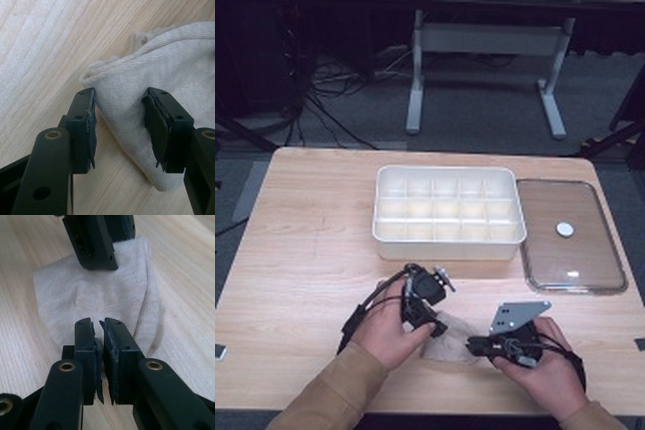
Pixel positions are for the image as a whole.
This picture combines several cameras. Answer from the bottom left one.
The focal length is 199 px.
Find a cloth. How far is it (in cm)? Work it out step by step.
Location: (102, 297)
Edge pixels: (41, 318), (157, 292)
Apparent size = √((157 − 41)² + (318 − 292)²) = 119 px
Physical size ≈ 7.5 cm
Depth = focal length × physical size ÷ apparent size = 199 × 7.5 ÷ 119 = 12.5 cm
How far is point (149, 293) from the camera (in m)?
0.109
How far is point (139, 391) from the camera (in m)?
0.066
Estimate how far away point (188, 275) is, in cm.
15.8
